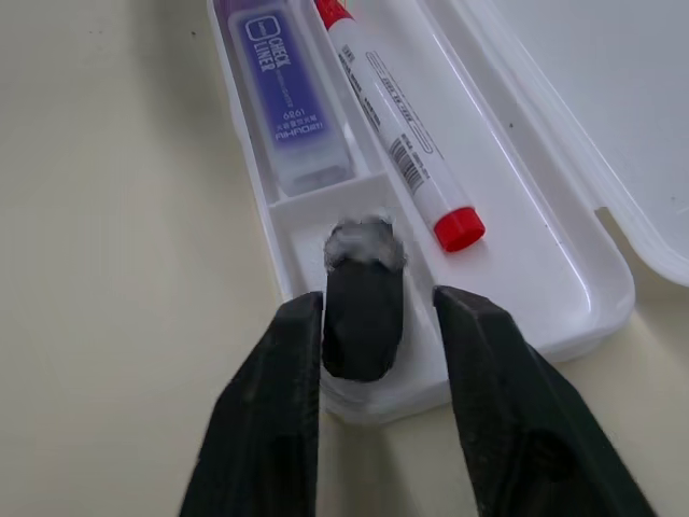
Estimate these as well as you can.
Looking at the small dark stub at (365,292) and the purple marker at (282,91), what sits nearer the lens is the small dark stub.
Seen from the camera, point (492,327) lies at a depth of 3 inches.
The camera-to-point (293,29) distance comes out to 6 inches.
